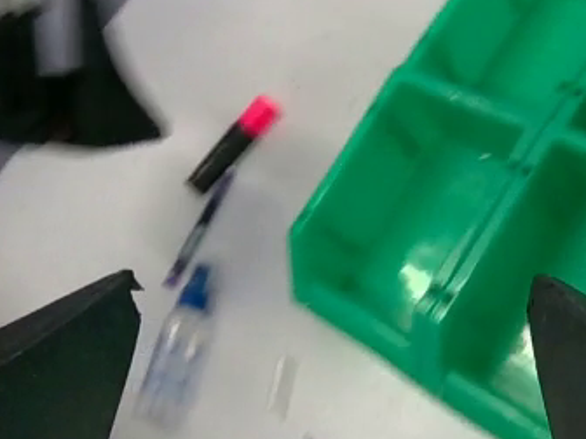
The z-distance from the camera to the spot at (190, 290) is 22 in.
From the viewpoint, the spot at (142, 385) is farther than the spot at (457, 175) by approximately 3 in.
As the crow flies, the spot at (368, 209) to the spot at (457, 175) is 3 in.
